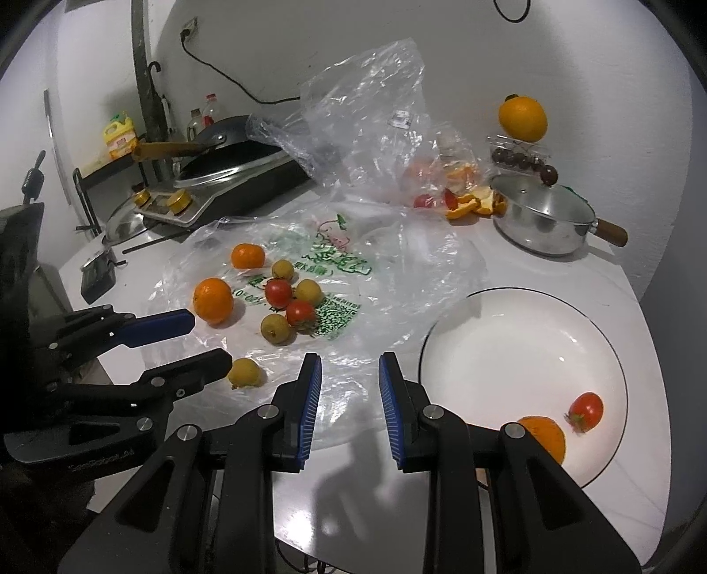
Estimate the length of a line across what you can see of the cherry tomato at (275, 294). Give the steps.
Real span ≈ 2.7 cm
Edge pixels: (264, 294), (292, 294)
Span in pixels = 292 - 264 = 28 px
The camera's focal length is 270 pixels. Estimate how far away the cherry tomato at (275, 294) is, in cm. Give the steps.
Depth = focal length · real span / span in pixels = 270 · 2.7 / 28 = 26.0 cm
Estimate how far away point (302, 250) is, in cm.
34.1
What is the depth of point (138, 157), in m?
0.285
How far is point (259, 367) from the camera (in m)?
0.214
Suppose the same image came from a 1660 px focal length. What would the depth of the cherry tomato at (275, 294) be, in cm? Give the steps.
Depth = focal length · real span / span in pixels = 1660 · 2.7 / 28 = 160.1 cm
